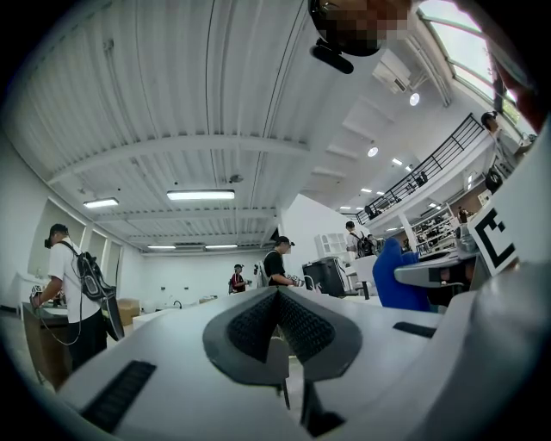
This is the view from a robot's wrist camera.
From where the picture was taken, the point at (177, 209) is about 277 centimetres away.
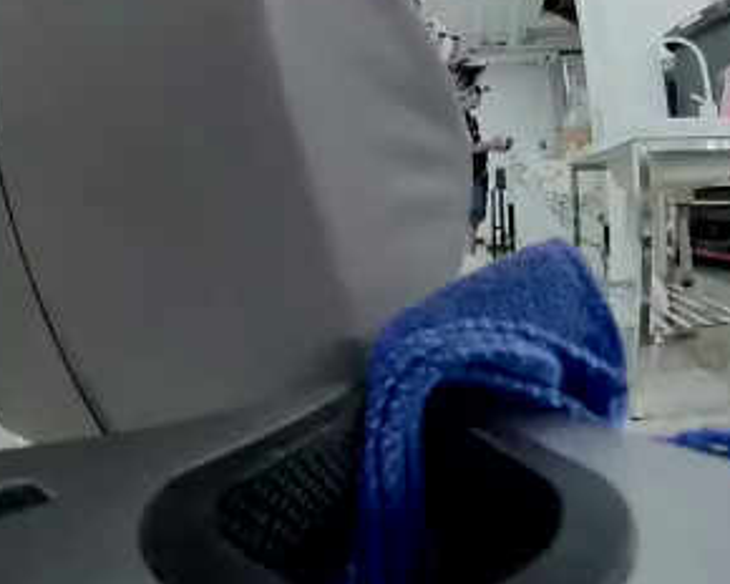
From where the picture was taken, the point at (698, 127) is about 68 centimetres away.
